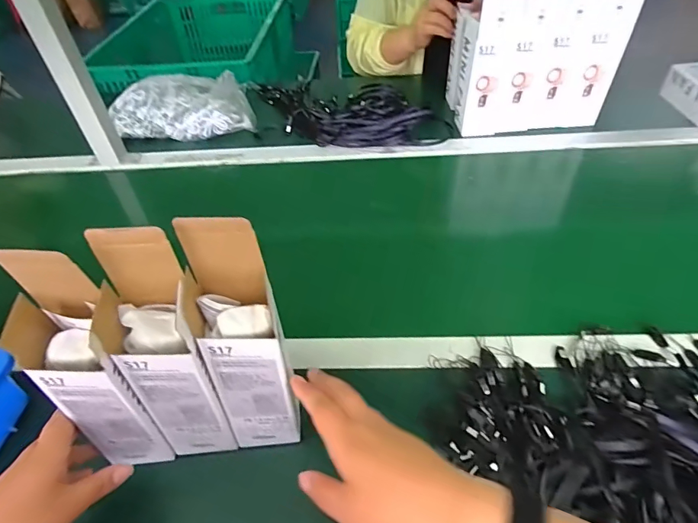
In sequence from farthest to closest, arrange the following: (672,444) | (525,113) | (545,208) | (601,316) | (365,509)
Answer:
(545,208) → (525,113) → (601,316) → (672,444) → (365,509)

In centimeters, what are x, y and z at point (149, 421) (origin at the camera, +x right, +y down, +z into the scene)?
(-17.9, 14.4, 38.2)

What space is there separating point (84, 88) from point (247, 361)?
656 mm

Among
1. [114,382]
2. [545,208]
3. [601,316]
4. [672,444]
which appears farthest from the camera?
[545,208]

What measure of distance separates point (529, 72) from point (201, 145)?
2.143 ft

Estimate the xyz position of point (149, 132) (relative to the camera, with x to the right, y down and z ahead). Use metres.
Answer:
(-0.417, -0.269, 0.888)

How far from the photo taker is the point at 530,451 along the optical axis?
1.326 feet

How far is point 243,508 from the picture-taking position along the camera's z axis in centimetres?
48.1

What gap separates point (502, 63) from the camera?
744 millimetres

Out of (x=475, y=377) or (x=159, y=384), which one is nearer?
(x=159, y=384)

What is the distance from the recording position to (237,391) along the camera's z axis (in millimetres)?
368

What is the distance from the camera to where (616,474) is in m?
0.392

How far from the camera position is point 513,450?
0.413 m

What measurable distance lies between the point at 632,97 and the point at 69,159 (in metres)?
1.962

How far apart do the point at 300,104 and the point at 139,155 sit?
0.360m

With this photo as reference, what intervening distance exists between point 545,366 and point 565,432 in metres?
0.083

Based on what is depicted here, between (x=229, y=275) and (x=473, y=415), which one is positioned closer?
(x=229, y=275)

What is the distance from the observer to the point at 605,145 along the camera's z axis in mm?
821

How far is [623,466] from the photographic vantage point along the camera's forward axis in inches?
15.29

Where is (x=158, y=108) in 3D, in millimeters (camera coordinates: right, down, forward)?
(-393, -314, 878)

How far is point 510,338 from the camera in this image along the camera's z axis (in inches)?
20.21

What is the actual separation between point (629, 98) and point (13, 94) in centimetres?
221.6

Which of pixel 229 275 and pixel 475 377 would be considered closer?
pixel 229 275
